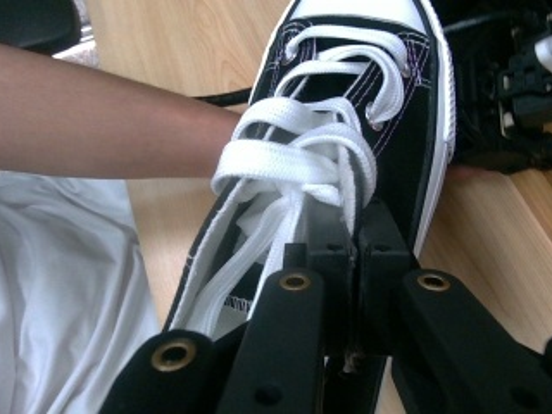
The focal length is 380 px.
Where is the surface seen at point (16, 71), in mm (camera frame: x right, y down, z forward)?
(-150, -79, 228)

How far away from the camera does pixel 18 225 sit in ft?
1.243

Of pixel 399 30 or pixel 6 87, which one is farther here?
pixel 6 87

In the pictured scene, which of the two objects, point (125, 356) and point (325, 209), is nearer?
point (325, 209)

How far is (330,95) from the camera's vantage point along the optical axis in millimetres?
138

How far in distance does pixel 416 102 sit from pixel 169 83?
323 mm

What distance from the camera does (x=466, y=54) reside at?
218 millimetres

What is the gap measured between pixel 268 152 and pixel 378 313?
0.169ft

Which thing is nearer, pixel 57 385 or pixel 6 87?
pixel 6 87

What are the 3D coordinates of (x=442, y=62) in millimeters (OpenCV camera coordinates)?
(56, -49, 122)

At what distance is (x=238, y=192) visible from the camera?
117 millimetres

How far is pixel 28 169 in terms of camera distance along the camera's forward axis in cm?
25.2

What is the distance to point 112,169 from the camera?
25.7 centimetres

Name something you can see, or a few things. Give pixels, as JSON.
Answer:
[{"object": "laces", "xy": [302, 163]}]

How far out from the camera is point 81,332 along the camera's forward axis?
336 mm

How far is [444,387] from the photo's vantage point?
0.176ft

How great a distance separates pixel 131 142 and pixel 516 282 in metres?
0.295

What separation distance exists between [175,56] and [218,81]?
0.062 meters
